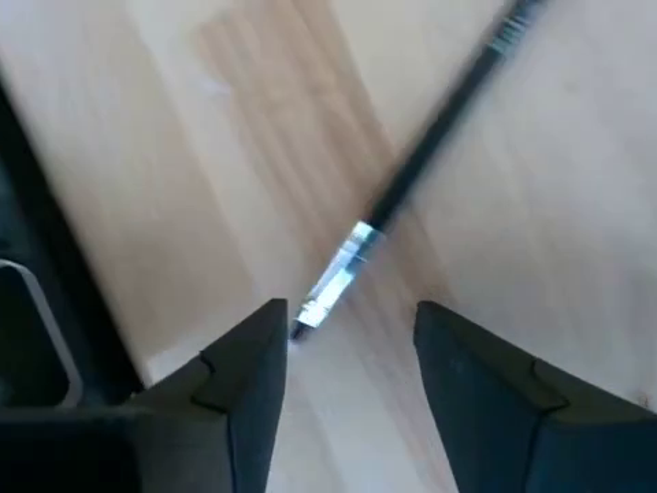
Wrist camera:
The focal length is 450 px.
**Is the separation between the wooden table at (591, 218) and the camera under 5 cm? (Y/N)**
N

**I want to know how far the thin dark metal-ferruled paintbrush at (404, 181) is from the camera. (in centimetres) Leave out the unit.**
10.0

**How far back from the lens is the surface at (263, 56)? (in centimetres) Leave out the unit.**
10.4

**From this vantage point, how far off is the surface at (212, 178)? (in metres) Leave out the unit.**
0.111

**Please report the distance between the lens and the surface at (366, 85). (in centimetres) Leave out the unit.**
10.0

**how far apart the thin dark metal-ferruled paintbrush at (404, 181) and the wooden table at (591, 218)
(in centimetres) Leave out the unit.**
4.0

